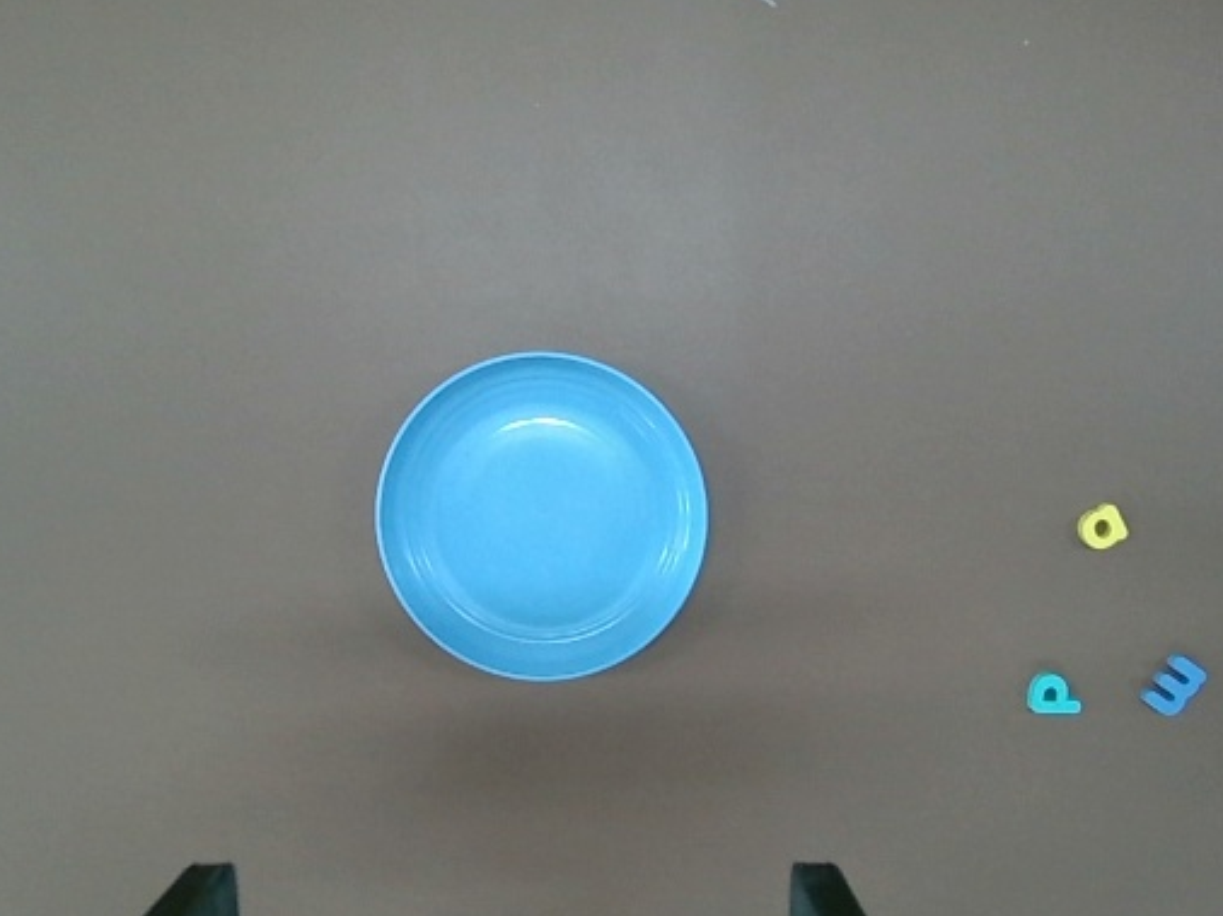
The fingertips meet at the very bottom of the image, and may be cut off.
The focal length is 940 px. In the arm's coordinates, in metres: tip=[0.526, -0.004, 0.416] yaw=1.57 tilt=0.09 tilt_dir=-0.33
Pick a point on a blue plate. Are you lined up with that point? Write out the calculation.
Blue plate: pixel (542, 516)
Going straight down, the gripper lands at: (578, 513)
Gap right in the picture ~ -0.022 m
Gap up in the picture ~ -0.001 m
Picture right, in the arm's axes = (cos(yaw), sin(yaw)) = (cos(1.57), sin(1.57)) = (0.001, 1.000)
Picture up, in the arm's axes = (-sin(yaw), cos(yaw)) = (-1.000, 0.001)
Move = gap right * picture right + gap up * picture up = -0.022 * (0.001, 1.000) + (-0.001) * (-1.000, 0.001) = (0.001, -0.022) m
New position = tip + move = (0.526, -0.004) + (0.001, -0.022) = (0.527, -0.026) m
Distance to move = sqrt(0.001**2 + (-0.022)**2) = 0.022 m
Lined up (within 0.02 m)? 0.022 >= 0.02, so no
